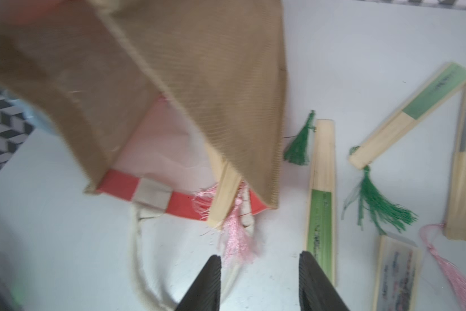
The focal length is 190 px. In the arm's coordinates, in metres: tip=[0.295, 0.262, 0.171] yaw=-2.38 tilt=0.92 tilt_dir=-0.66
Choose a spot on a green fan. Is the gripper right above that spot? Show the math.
Green fan: at (322, 203)
Going straight down, the gripper lands at: (267, 255)
Gap right in the image: about 0.074 m
Gap up in the image: about 0.058 m
Image right, in the arm's axes = (cos(yaw), sin(yaw)) = (cos(-2.38), sin(-2.38)) = (-0.724, -0.690)
Image up, in the arm's axes = (-sin(yaw), cos(yaw)) = (0.690, -0.724)
Move = gap right * image right + gap up * image up = 0.074 * (-0.724, -0.690) + 0.058 * (0.690, -0.724) = (-0.014, -0.093) m
Goal = tip + move = (0.295, 0.262) + (-0.014, -0.093) = (0.281, 0.169) m
Length of the move = sqrt((-0.014)^2 + (-0.093)^2) = 0.094 m
Lined up (within 0.02 m)? 0.094 >= 0.02, so no
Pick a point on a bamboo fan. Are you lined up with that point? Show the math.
Bamboo fan: at (225, 197)
Going straight down, the gripper lands at: (267, 255)
Gap right in the image: about -0.047 m
Gap up in the image: about 0.061 m
Image right, in the arm's axes = (cos(yaw), sin(yaw)) = (cos(-2.38), sin(-2.38)) = (-0.724, -0.690)
Image up, in the arm's axes = (-sin(yaw), cos(yaw)) = (0.690, -0.724)
Move = gap right * image right + gap up * image up = -0.047 * (-0.724, -0.690) + 0.061 * (0.690, -0.724) = (0.076, -0.012) m
Goal = tip + move = (0.295, 0.262) + (0.076, -0.012) = (0.371, 0.250) m
Length of the move = sqrt(0.076^2 + (-0.012)^2) = 0.077 m
Lined up (within 0.02 m)? 0.077 >= 0.02, so no
